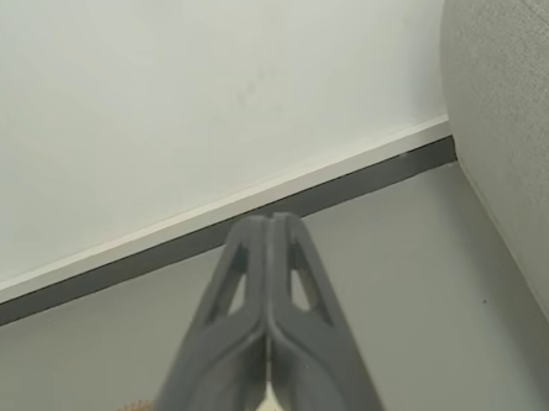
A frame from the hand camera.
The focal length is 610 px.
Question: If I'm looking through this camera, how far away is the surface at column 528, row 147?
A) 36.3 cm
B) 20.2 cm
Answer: A

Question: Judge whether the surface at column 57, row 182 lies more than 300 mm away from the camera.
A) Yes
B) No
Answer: A

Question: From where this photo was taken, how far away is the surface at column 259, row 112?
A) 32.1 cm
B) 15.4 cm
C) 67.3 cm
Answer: C

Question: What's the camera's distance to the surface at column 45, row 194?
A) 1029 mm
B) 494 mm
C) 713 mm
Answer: C

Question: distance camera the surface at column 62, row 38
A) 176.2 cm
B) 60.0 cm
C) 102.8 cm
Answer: B

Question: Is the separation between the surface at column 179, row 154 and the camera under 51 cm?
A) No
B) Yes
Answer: A

